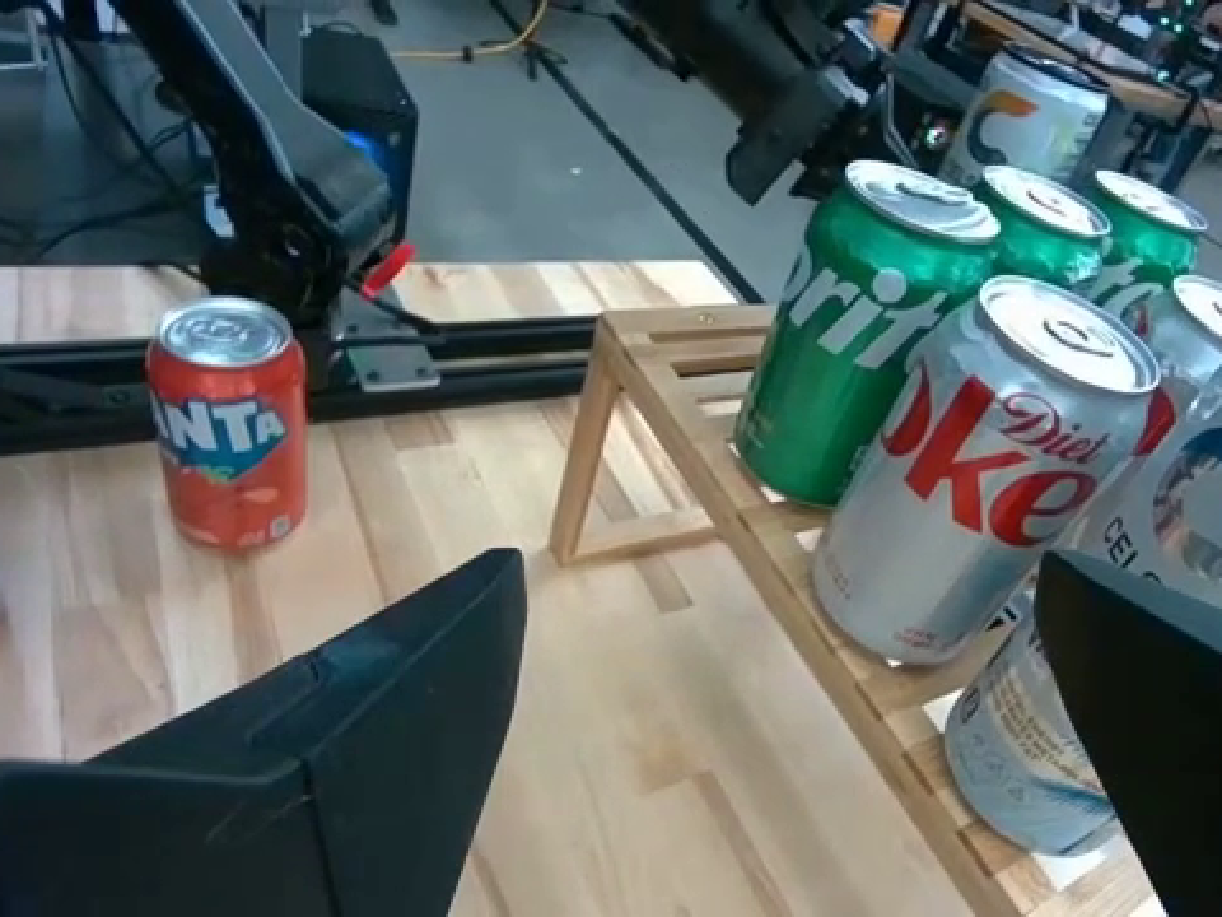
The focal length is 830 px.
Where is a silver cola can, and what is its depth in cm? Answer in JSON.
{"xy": [986, 472], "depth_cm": 22.5}
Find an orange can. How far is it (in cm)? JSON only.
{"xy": [230, 424], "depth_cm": 37.4}
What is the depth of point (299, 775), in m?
0.06
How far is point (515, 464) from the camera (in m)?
0.54
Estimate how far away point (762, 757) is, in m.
0.43
